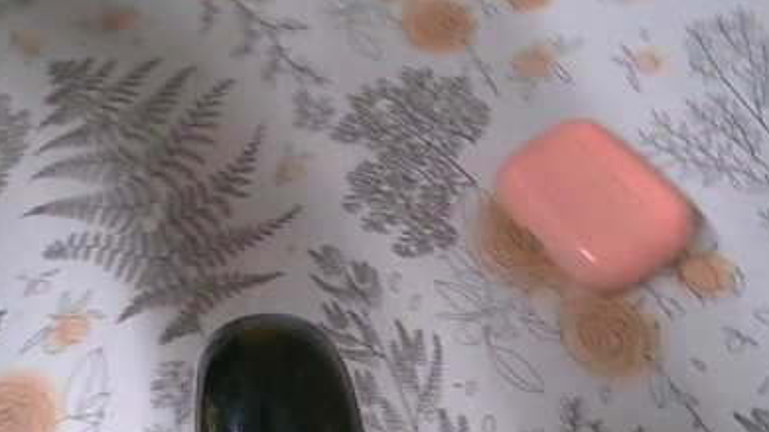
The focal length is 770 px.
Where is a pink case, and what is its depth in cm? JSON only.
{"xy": [612, 221], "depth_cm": 24.0}
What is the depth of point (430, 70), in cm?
30.8
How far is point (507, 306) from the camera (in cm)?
25.4
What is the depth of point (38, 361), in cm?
27.5
